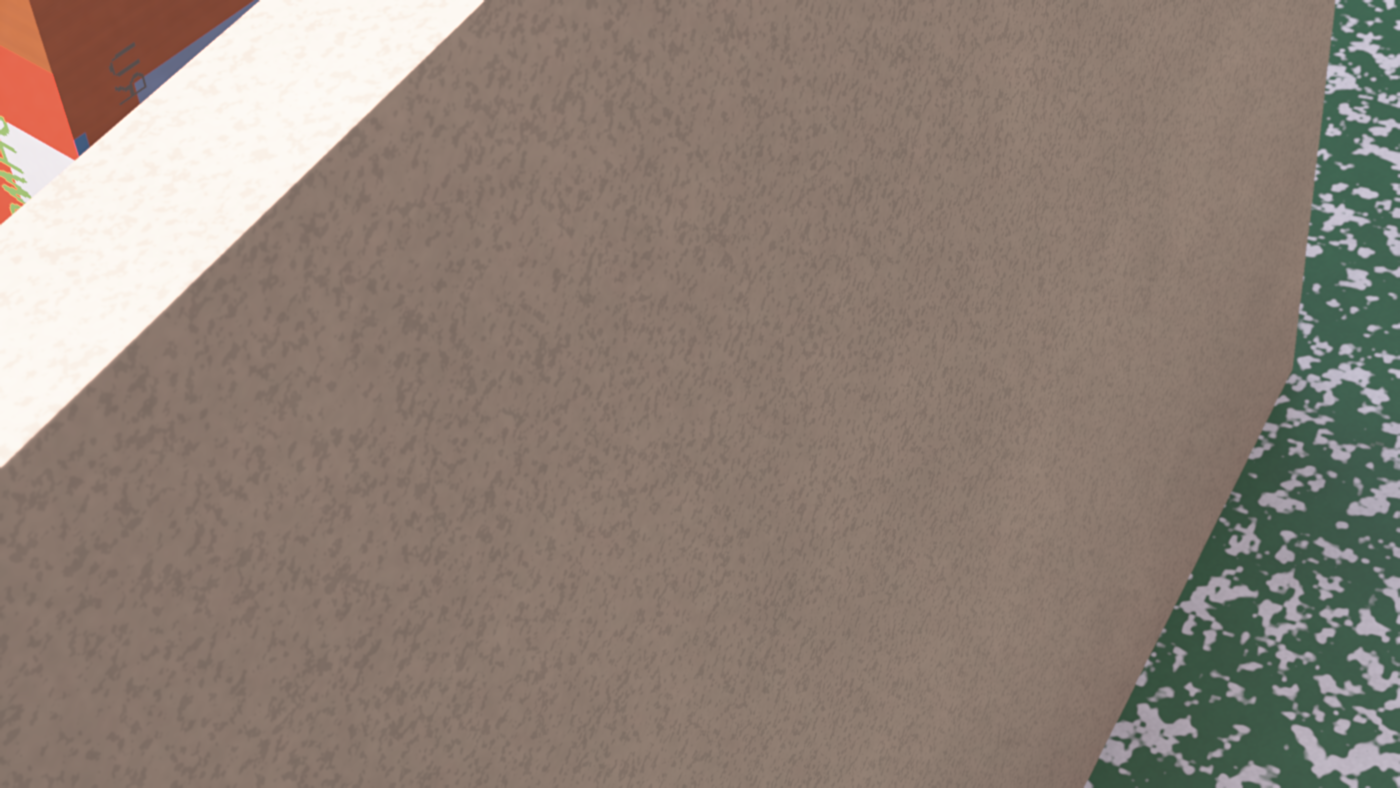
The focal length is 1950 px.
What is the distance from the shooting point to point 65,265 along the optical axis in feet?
0.343

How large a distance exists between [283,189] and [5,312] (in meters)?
0.016

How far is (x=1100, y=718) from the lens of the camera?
0.324 metres

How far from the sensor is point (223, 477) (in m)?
0.109

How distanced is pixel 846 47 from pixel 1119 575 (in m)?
0.163

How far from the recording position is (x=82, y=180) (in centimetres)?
11.0

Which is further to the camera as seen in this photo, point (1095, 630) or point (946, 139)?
point (1095, 630)

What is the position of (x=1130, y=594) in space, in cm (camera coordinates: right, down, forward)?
(7.0, 3.3, 31.8)

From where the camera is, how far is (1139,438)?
29.4 centimetres

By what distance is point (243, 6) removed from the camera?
171 millimetres

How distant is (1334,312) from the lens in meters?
0.400

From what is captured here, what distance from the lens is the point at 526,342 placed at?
133 mm

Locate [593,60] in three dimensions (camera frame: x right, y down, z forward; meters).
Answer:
(-0.007, -0.022, 0.130)

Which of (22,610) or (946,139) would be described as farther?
(946,139)

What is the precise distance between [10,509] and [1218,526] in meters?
0.299

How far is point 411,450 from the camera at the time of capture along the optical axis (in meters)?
0.124

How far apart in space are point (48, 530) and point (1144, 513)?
0.237m

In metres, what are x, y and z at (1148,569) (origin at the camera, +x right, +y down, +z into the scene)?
(0.075, 0.029, 0.325)

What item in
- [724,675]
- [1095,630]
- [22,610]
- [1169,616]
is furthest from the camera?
[1169,616]

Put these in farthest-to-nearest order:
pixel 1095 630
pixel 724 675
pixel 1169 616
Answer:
pixel 1169 616
pixel 1095 630
pixel 724 675

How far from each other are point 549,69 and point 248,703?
44 mm

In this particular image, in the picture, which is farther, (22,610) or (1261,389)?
(1261,389)

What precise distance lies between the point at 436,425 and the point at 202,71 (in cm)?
2.7
